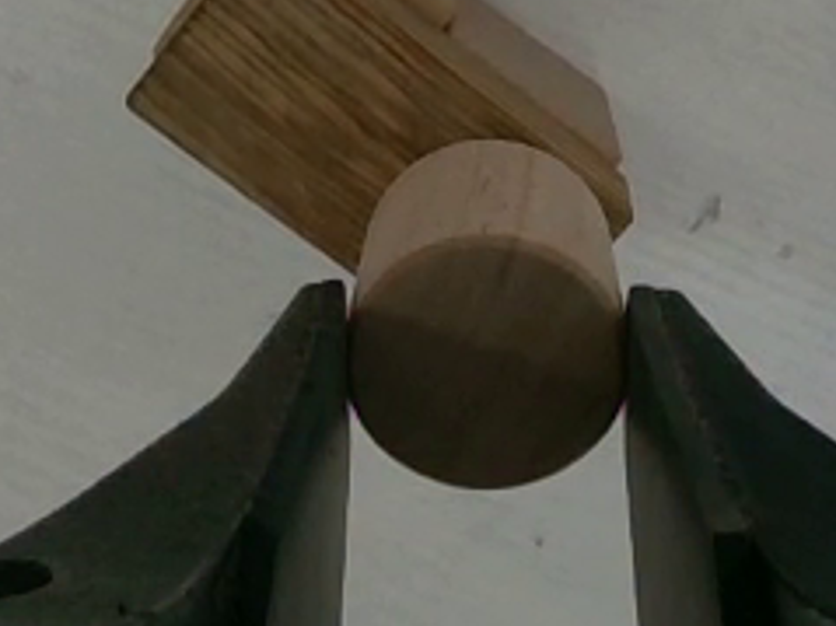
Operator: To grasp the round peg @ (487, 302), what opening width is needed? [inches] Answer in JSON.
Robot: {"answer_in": 1}
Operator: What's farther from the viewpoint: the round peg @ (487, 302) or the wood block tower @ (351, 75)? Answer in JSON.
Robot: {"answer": "wood block tower"}
